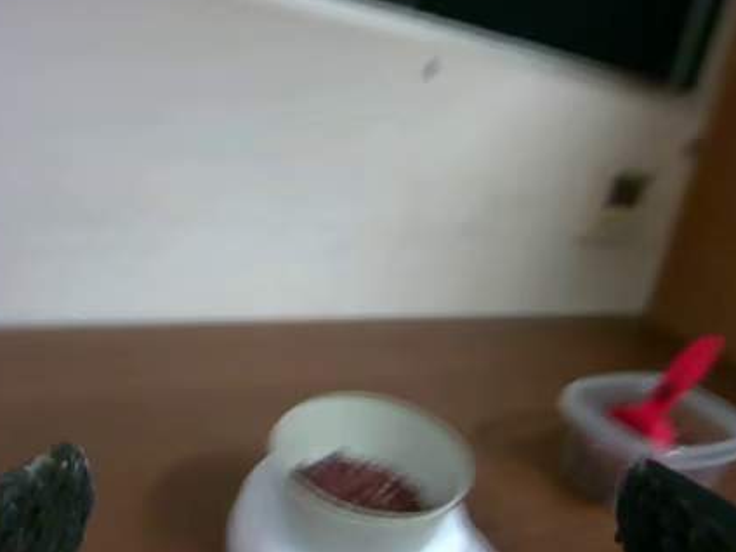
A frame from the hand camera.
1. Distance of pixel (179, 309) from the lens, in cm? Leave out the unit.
65.6
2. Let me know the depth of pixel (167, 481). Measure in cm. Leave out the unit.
40.2
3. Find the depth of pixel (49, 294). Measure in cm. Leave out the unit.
58.6
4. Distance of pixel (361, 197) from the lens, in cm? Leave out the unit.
71.4
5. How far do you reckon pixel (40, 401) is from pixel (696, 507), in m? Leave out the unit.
0.508
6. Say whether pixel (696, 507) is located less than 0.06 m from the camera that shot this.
no
